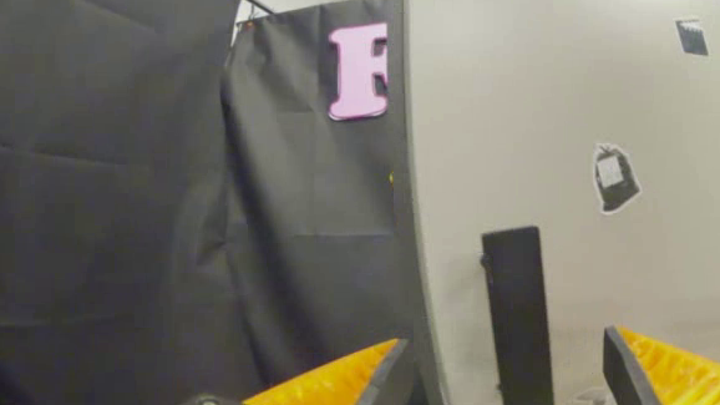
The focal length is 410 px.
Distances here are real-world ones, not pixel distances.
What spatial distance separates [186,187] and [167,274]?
0.880 ft

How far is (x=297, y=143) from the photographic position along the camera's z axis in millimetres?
1121

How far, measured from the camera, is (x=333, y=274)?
103.8cm

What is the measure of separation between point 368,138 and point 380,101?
0.125m

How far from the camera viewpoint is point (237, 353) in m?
1.023

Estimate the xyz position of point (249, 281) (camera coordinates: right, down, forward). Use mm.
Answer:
(-320, 253, 1081)

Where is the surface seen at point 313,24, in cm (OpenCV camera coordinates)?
(-18.8, -63.7, 118.8)

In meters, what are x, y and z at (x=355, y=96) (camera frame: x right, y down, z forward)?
(-0.021, -0.338, 1.111)

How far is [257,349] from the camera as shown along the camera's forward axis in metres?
1.062

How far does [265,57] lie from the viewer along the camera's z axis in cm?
120.3

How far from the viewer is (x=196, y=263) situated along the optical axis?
1010 millimetres

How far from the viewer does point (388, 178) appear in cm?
105.5

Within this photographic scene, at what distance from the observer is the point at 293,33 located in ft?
3.948

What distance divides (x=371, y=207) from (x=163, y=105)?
65.2 cm

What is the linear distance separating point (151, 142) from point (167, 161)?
0.072 meters

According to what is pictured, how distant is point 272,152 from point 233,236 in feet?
0.953

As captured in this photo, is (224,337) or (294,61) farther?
(294,61)

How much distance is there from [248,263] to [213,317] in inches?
8.09

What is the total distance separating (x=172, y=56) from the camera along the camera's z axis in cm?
99.5
